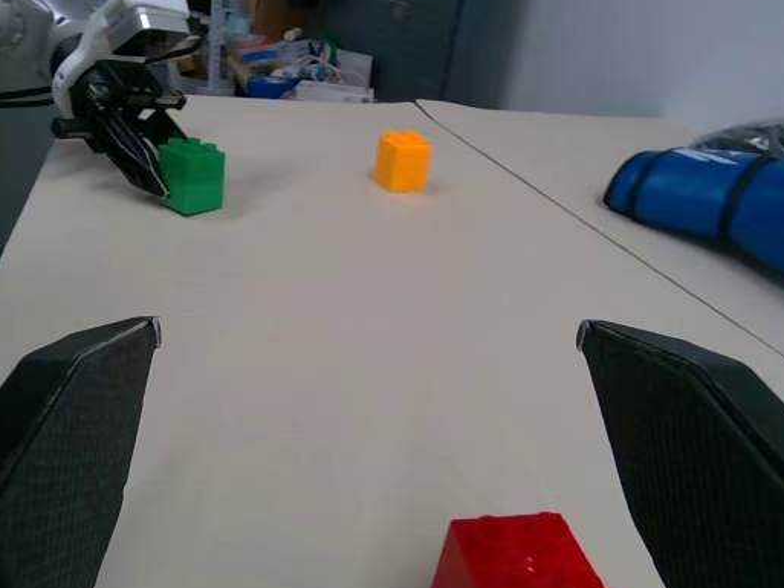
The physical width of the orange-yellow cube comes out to 1.6 in.
